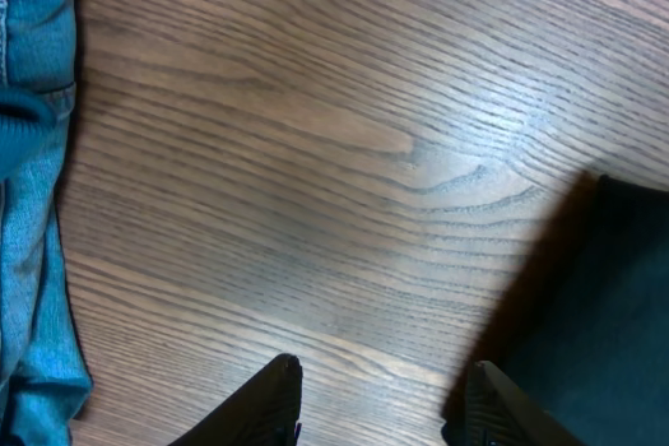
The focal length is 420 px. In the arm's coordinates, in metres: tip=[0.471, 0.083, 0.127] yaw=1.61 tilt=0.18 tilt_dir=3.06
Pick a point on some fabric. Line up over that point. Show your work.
Fabric: pixel (33, 376)
Spot straight below the gripper: (380, 225)
Error right in the image ~ -0.201 m
Error up in the image ~ -0.089 m
Image right, in the arm's axes = (cos(yaw), sin(yaw)) = (cos(1.61), sin(1.61)) = (-0.039, 0.999)
Image up, in the arm's axes = (-sin(yaw), cos(yaw)) = (-0.999, -0.039)
Move = error right * image right + error up * image up = -0.201 * (-0.039, 0.999) + (-0.089) * (-0.999, -0.039) = (0.097, -0.197) m
Target = tip + move = (0.471, 0.083) + (0.097, -0.197) = (0.568, -0.114) m
Distance to move = sqrt(0.097**2 + (-0.197)**2) = 0.220 m
Lined up already (within 0.02 m)? 0.220 >= 0.02, so no
